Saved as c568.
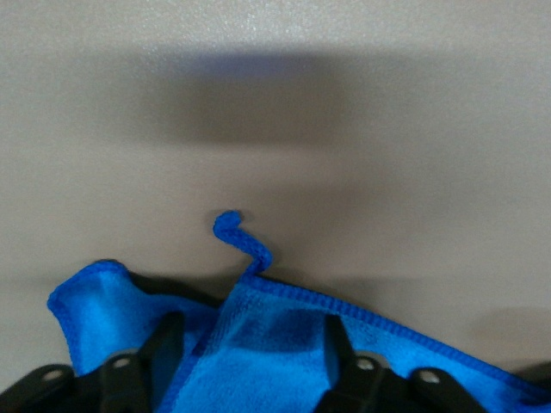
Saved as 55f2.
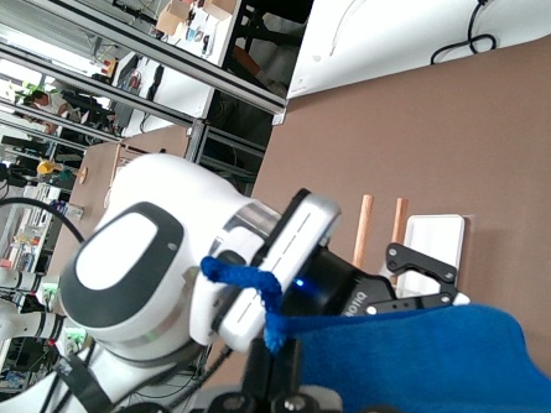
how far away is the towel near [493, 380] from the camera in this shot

Close to 20 centimeters.

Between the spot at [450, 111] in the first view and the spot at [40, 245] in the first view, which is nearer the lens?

It looks like the spot at [450, 111] in the first view is nearer.

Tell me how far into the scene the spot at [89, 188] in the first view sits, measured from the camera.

About 14 centimeters from the camera.

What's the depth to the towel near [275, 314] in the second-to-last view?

About 15 centimeters from the camera.

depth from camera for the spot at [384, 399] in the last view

I'd estimate 18 centimeters.

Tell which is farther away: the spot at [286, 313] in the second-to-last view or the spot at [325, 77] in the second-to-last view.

That's the spot at [286, 313] in the second-to-last view.

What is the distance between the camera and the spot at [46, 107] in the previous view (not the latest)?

I'd say 13 centimeters.

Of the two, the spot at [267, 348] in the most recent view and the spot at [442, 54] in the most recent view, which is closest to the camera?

The spot at [267, 348] in the most recent view is the nearer one.

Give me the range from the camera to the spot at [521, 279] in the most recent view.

Roughly 60 centimeters from the viewpoint.

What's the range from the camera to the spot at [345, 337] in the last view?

Close to 18 centimeters.

